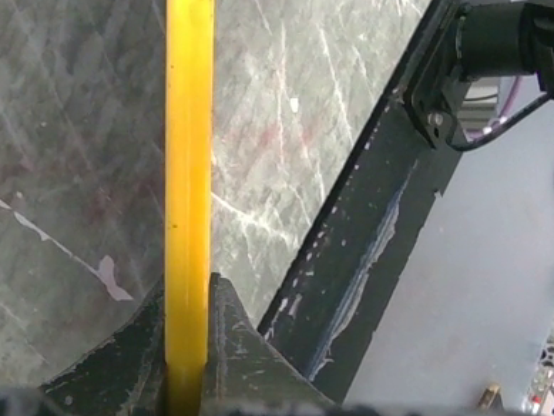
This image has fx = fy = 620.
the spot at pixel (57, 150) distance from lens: 30.0 cm
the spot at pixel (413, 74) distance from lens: 52.4 cm
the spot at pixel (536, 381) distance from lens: 83.1 cm
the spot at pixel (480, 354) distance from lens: 69.4 cm
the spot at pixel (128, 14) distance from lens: 32.2 cm
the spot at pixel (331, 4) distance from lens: 44.4 cm
